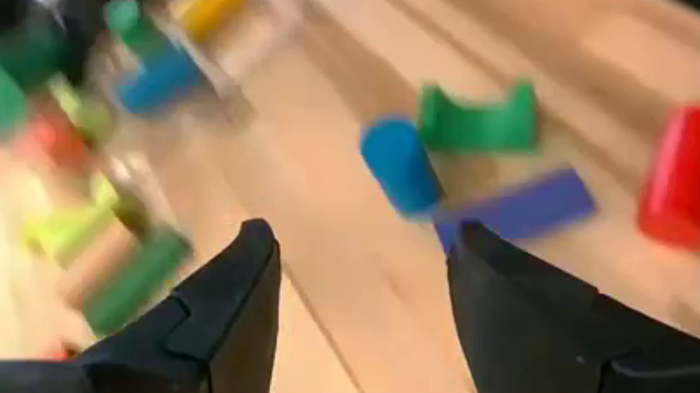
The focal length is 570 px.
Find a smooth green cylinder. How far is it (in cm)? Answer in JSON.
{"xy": [162, 251], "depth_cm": 35.3}
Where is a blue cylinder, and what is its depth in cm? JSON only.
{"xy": [392, 146], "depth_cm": 27.1}
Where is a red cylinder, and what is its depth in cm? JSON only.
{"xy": [690, 164], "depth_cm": 24.6}
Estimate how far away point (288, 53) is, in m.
0.424
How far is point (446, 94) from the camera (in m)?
0.350
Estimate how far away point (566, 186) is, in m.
0.275
